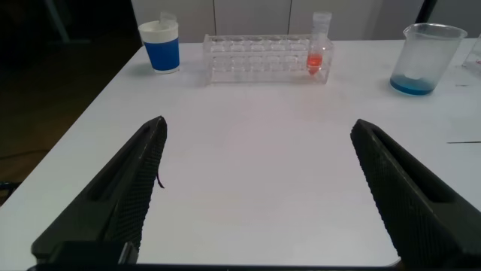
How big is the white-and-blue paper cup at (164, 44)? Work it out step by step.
True span ≈ 10.9 cm
Endpoints: (155, 21), (175, 71)
Span in pixels = √((175 − 155)² + (71 − 21)²) = 54 px
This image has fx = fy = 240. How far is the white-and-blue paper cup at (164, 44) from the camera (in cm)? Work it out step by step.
Depth = focal length × true span / span in pixels = 240 × 10.9 / 54 = 48.4 cm
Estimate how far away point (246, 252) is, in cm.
22.6
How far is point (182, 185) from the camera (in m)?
0.287
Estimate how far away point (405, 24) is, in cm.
117.7
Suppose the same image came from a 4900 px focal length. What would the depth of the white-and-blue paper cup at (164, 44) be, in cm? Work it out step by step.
Depth = focal length × true span / span in pixels = 4900 × 10.9 / 54 = 989.1 cm
